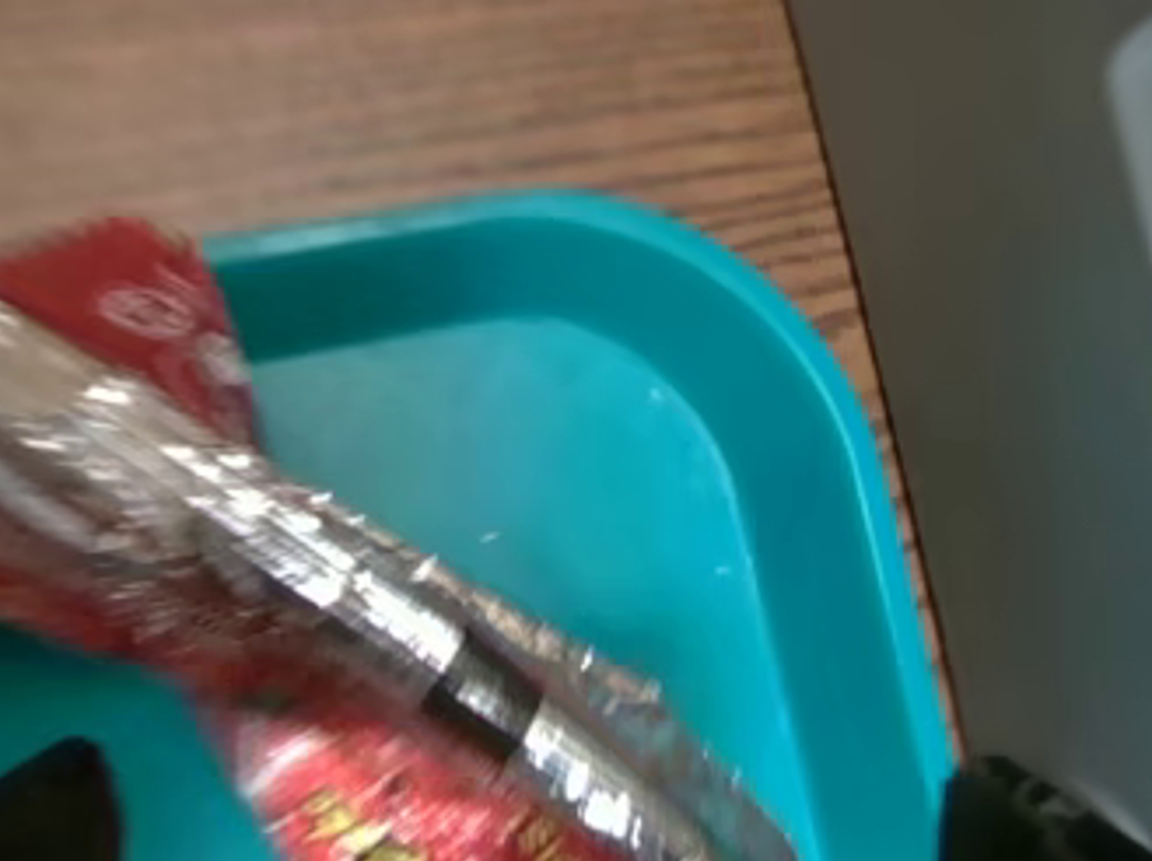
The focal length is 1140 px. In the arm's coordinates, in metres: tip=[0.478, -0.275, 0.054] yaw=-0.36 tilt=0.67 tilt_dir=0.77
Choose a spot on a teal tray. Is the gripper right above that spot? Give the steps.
Teal tray: pixel (544, 379)
Spot straight below the gripper: (467, 768)
Gap right in the picture: about 0.022 m
Gap up in the picture: about 0.046 m
Picture right, in the arm's axes = (cos(yaw), sin(yaw)) = (cos(-0.36), sin(-0.36)) = (0.936, -0.352)
Picture up, in the arm's axes = (-sin(yaw), cos(yaw)) = (0.352, 0.936)
Move = gap right * picture right + gap up * picture up = 0.022 * (0.936, -0.352) + 0.046 * (0.352, 0.936) = (0.037, 0.035) m
Goal = tip + move = (0.478, -0.275) + (0.037, 0.035) = (0.515, -0.240) m
Distance to move = sqrt(0.037^2 + 0.035^2) = 0.051 m
Lined up (within 0.02 m)? 0.051 >= 0.02, so no
